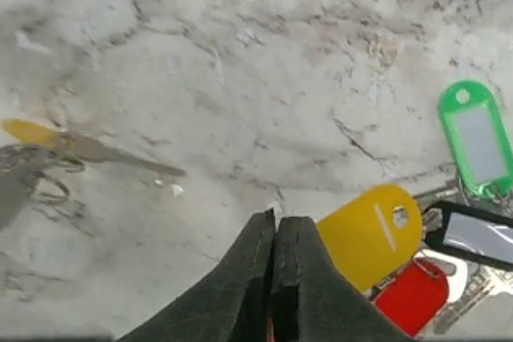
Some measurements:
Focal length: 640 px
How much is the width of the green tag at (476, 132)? The real-world width of the green tag at (476, 132) is close to 2.3 centimetres.
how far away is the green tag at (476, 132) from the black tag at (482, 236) A straight line from the black tag at (482, 236) to the green tag at (476, 132) would be 4.2 centimetres long.
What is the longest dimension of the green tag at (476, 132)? The estimate for the length of the green tag at (476, 132) is 5.0 centimetres.
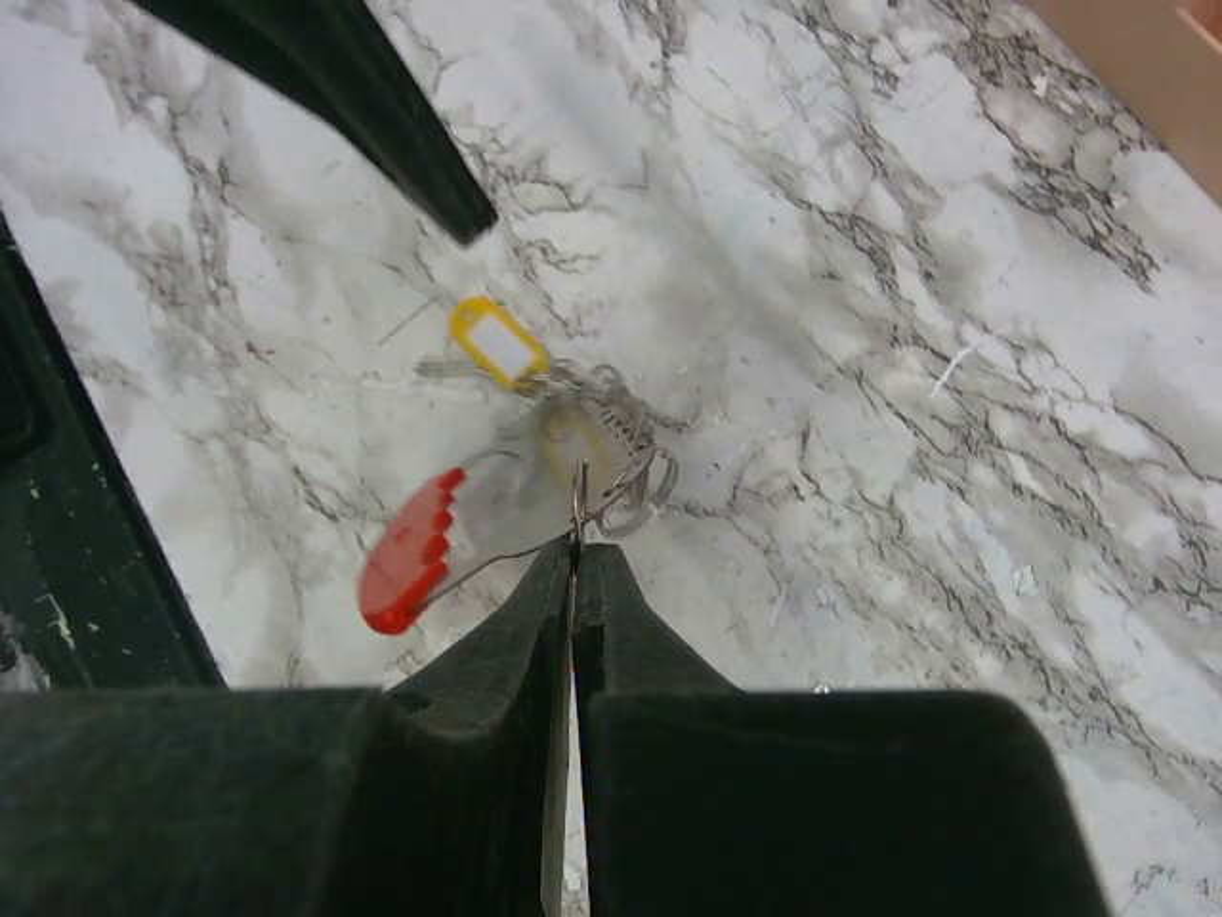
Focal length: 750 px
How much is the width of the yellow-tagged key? The real-world width of the yellow-tagged key is close to 2.4 centimetres.
